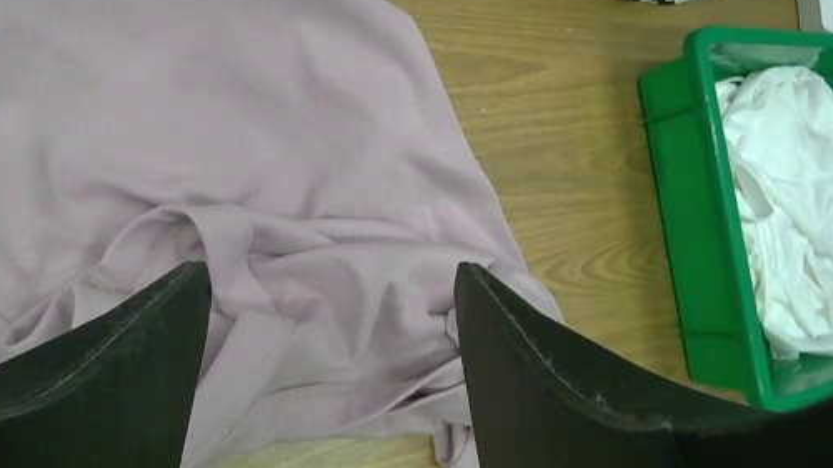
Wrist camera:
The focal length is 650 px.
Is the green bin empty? No, it has white fabric in it.
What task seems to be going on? The gripper seems to be handling or folding a piece of pinkish clothing or cloth on a table.
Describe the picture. Two dark gripper fingers reach over a rumpled pale pink-mauve cloth on a wooden surface, with a green bin of white fabric at the right.
Determine whether the green tray at x=672, y=189 is within 20 cm of the end-effector fingertips. Yes or no? No
